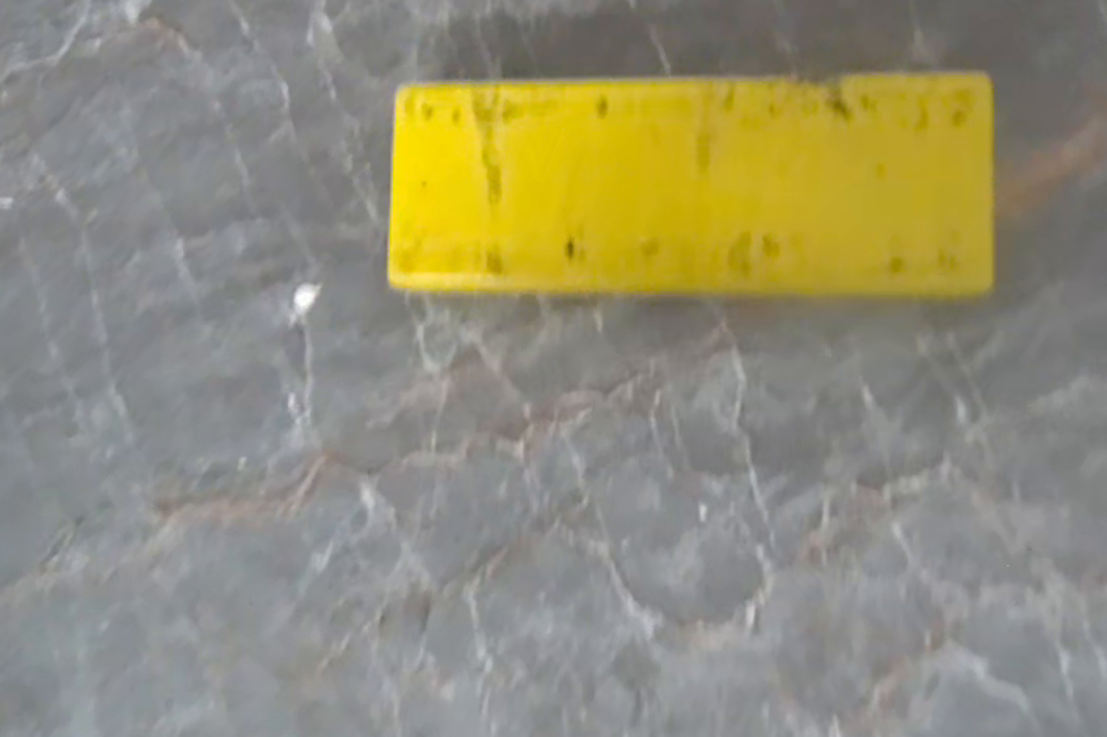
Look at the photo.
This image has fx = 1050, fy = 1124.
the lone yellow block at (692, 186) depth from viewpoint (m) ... 0.156
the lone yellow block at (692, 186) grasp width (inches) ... 1.2
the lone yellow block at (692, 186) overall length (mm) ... 90
